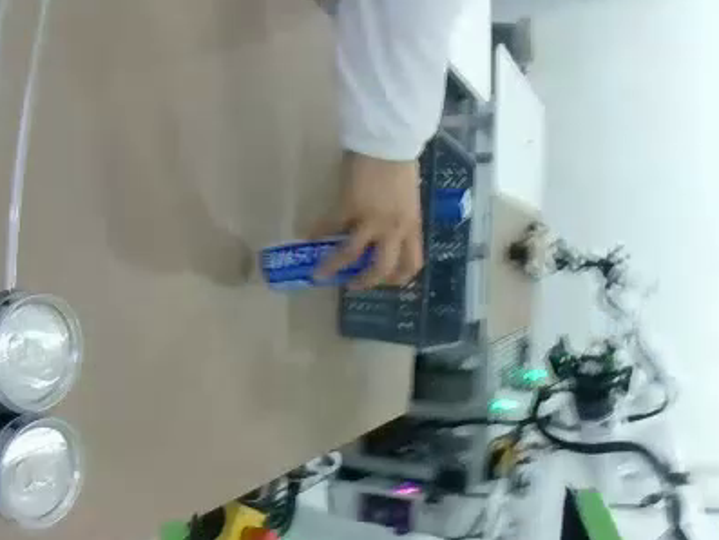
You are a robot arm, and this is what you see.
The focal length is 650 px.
What's the length of the vector from pixel (194,303) to pixel (703,323)?
A: 8.1 ft
B: 13.6 ft
B
Pixel (703,323): less than 8 ft from camera?
A: Yes
B: No
B
From the camera, how far is pixel (683,212)?
A: 13.4 ft
B: 6.3 ft
C: 3.0 ft
D: 28.5 ft
A
What is the true 3D distance from pixel (611,225) to pixel (546,49)?
A: 4.7 ft
B: 8.2 ft
A
What's the distance from my viewpoint to pixel (611,225)?
A: 7.1 ft
B: 56.9 ft
C: 28.4 ft
D: 14.2 ft
D
